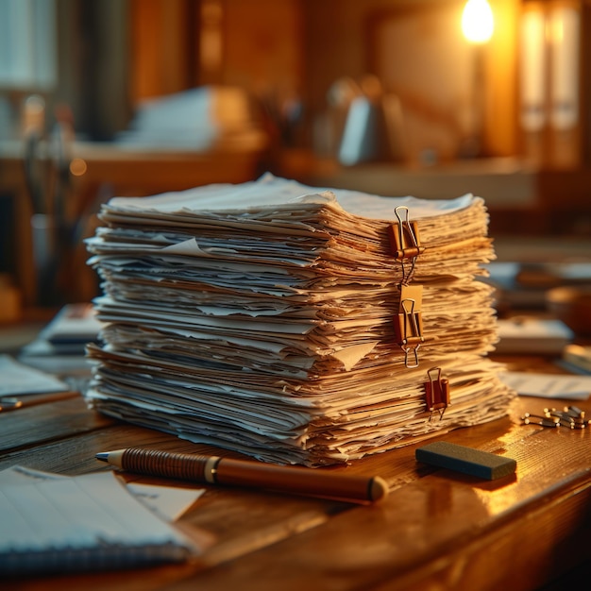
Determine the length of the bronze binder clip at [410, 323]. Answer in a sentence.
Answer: It comes to about 4.4 cm.
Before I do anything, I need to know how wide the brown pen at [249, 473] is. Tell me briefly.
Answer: Close to 1.1 cm.
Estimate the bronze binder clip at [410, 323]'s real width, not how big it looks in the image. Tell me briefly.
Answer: Maybe 1.5 cm.
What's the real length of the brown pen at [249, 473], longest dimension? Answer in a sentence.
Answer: That's around 14.2 cm.
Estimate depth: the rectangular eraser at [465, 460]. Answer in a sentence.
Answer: It's 68.1 cm away.
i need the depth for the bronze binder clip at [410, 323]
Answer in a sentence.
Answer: It's about 72.5 cm away.
